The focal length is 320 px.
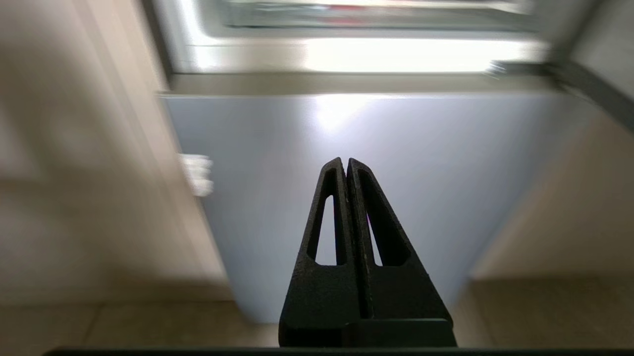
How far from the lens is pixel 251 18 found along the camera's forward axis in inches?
17.11

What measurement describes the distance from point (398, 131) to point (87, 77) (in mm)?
477

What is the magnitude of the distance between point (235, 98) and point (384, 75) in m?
0.217

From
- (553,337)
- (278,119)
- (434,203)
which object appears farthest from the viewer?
(553,337)

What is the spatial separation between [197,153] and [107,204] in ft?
1.097

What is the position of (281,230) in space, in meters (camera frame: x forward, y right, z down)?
(0.616, -0.071, 0.101)

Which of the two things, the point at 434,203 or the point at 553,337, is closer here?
the point at 434,203

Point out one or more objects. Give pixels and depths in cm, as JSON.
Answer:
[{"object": "grey-blue fridge panel", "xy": [396, 148], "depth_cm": 51.2}]

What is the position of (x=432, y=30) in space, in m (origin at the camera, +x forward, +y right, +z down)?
(0.462, 0.166, -0.213)

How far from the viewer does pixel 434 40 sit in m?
0.461

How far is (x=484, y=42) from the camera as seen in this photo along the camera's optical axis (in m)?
0.467

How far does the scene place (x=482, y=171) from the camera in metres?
0.576

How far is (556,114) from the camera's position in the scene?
0.494 m

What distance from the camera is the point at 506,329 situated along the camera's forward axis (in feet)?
3.062

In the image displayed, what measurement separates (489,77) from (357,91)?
210mm

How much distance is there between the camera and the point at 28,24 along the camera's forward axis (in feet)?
1.364

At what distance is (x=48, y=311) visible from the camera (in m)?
0.963

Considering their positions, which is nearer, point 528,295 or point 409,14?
point 409,14
